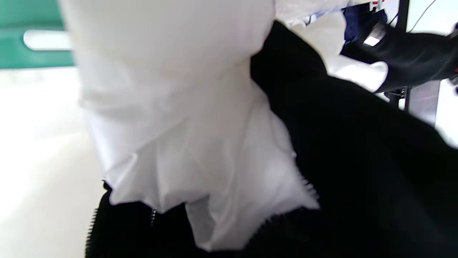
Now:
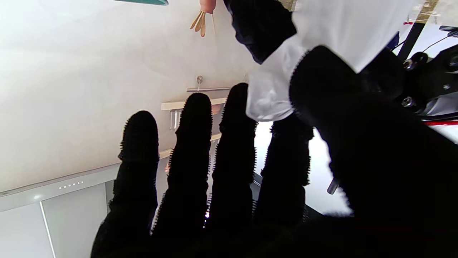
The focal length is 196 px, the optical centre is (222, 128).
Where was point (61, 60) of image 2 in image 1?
[81, 137]
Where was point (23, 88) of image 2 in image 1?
[50, 178]
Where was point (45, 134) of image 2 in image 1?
[79, 219]
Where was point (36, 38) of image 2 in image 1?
[53, 124]
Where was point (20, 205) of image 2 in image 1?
out of view
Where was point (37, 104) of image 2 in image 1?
[66, 190]
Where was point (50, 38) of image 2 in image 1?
[67, 119]
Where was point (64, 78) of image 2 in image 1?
[88, 154]
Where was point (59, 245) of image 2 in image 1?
out of view
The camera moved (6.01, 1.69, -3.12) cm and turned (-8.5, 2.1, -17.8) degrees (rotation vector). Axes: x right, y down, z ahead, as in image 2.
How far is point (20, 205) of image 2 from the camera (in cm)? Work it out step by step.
Match in image 1: out of view, so can't triangulate
Depth: about 49.7 cm
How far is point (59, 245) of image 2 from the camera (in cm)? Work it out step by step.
Match in image 1: out of view, so can't triangulate
Depth: about 60.9 cm
